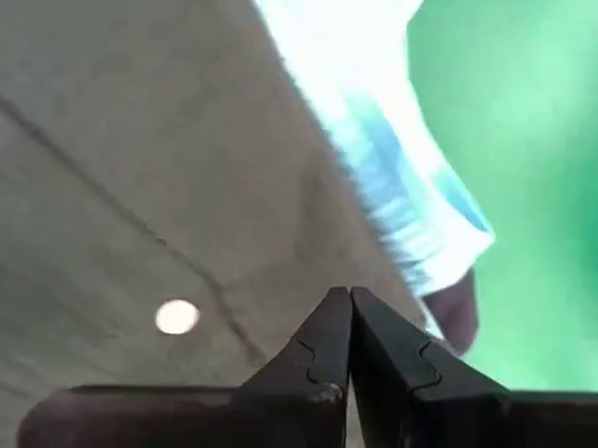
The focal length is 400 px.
Need depth of the surface at [569, 214] from the camera. Use centimeters. Return JSON. Answer: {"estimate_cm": 26.8}
Is the surface at [381, 326] or is the surface at [550, 179] the farther one from the camera? Return JSON. Answer: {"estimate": "surface at [550, 179]"}
How far would I have to move to get from the surface at [465, 59] to the surface at [569, 214] in a straight line in centimeters? Return JSON. Answer: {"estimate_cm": 12.8}
Any idea how far the surface at [176, 423] is from the surface at [430, 51] in centimeters? Return JSON. Answer: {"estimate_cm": 25.2}
What is the true 3D distance from the surface at [381, 326] to the surface at [550, 179] in centimeters? Return JSON. Answer: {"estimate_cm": 24.3}
Is it the surface at [176, 423] or the surface at [430, 51] that's closer to the camera? Return JSON. Answer: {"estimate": "surface at [176, 423]"}
From where this photo was taken, how far away is the surface at [548, 361] in centimeters? Return JSON. Answer: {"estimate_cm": 27.4}
